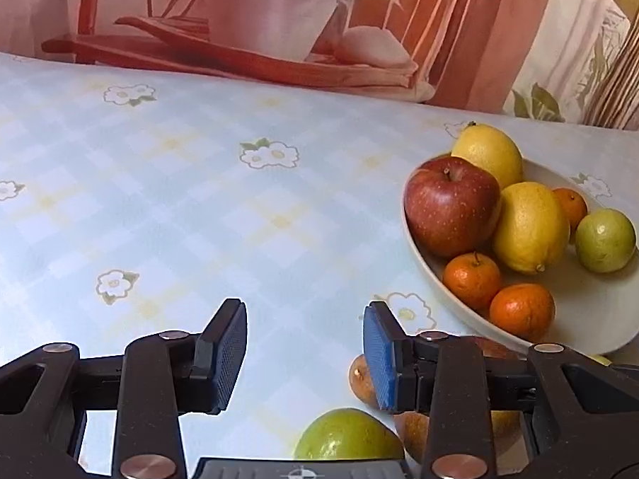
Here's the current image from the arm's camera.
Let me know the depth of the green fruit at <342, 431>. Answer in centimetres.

about 19.5 cm

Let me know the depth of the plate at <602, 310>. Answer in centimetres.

about 32.2 cm

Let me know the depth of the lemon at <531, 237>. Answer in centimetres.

about 30.5 cm

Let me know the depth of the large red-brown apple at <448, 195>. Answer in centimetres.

about 30.3 cm

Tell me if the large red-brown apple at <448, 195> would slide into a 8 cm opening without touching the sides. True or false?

true

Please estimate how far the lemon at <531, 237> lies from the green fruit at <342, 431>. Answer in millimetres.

about 179 mm

